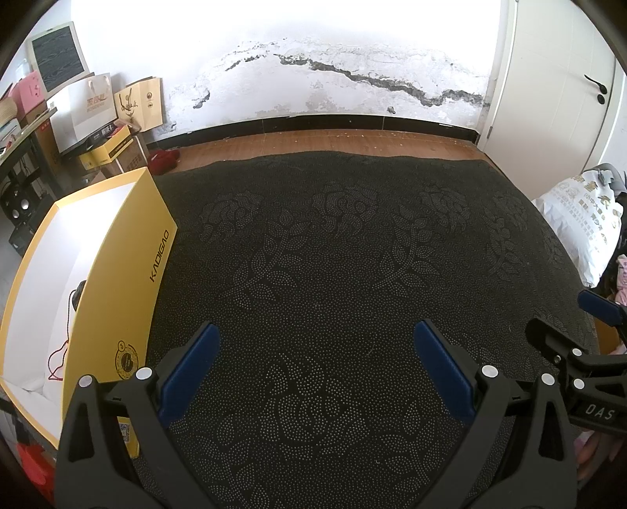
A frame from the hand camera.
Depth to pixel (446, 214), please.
About 31.5 cm
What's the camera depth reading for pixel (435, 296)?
About 23.8 cm
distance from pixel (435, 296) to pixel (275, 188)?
About 26.5 cm
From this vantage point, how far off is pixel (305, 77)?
About 114.4 cm
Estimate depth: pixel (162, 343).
About 20.5 cm
